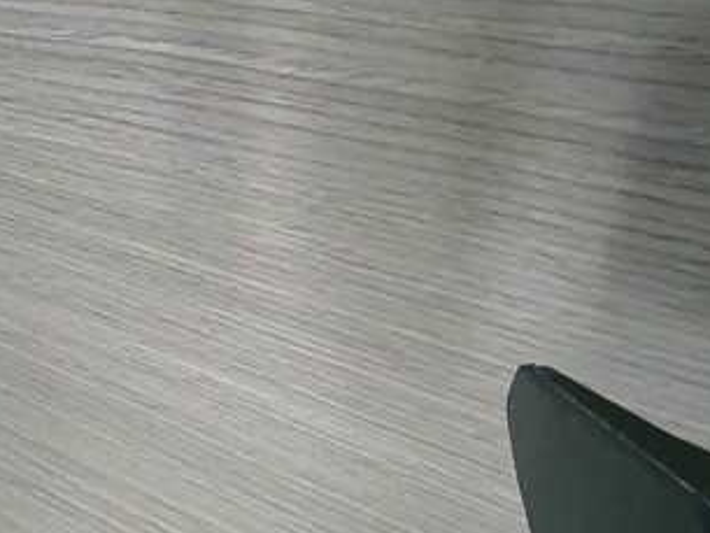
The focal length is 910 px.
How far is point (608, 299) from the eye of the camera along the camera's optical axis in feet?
0.58

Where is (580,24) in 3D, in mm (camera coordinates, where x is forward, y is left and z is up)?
(163, -39, 42)

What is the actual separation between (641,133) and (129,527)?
0.633 ft

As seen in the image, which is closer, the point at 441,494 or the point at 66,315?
the point at 441,494

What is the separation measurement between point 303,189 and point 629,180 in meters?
0.07

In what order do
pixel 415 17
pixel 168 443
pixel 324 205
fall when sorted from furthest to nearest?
pixel 168 443 > pixel 324 205 > pixel 415 17

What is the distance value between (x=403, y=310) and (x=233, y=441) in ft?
0.23

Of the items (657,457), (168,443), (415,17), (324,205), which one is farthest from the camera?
(168,443)

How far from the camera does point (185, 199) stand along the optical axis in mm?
222

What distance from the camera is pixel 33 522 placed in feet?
0.99

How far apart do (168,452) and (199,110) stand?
0.10 m

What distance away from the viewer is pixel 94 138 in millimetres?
231

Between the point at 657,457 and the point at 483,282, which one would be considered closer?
the point at 657,457

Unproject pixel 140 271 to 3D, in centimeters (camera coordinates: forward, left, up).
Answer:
(23.8, 5.7, -0.1)

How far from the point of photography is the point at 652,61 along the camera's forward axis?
15.9 centimetres

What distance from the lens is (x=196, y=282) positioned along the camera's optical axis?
229 mm

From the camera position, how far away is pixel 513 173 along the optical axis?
0.18 metres

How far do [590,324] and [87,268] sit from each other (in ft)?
0.45

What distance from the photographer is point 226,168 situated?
21.3 cm

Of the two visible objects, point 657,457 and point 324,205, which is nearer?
point 657,457

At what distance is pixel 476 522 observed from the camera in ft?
0.68

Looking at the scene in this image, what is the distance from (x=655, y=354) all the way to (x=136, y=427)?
0.485ft

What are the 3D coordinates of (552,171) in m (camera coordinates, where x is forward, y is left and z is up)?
(0.174, -0.036, 0.018)
